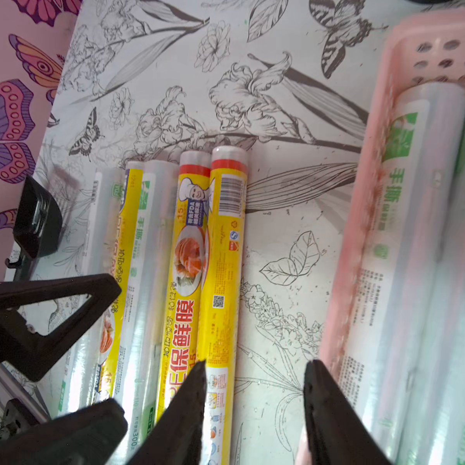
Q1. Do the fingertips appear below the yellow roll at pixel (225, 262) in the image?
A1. yes

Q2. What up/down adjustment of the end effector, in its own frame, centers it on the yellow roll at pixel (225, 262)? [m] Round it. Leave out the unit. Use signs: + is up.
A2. -0.05

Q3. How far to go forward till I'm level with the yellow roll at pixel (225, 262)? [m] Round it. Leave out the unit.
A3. 0.15

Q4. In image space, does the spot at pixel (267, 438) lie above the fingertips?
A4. no

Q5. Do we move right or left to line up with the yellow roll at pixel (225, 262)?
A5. left

